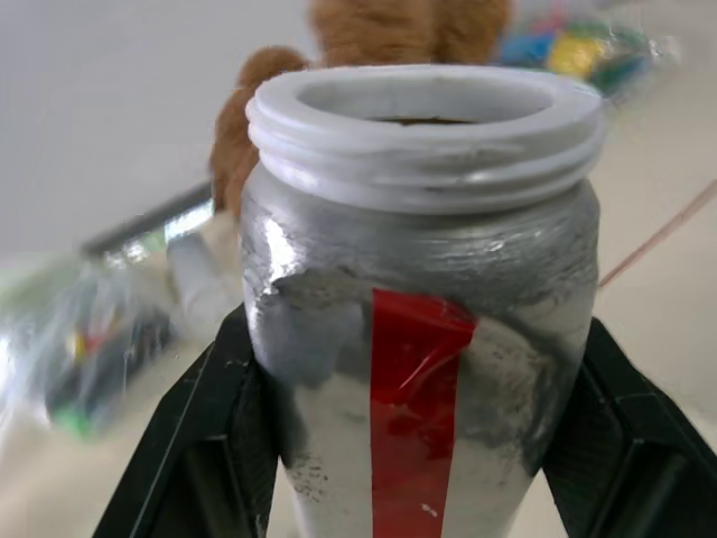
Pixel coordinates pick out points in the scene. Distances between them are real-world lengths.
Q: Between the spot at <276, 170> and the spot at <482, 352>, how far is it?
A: Estimated: 3.5 cm.
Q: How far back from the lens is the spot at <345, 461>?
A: It's 6.5 cm away.
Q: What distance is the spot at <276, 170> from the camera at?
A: It's 5.8 cm away.
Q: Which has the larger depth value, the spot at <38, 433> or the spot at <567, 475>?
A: The spot at <38, 433>, by depth.
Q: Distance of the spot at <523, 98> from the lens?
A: The camera is 6.5 cm from the spot at <523, 98>.
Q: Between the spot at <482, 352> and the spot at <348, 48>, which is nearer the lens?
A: I'd say the spot at <482, 352>.
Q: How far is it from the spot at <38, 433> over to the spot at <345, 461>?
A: 23.6 cm
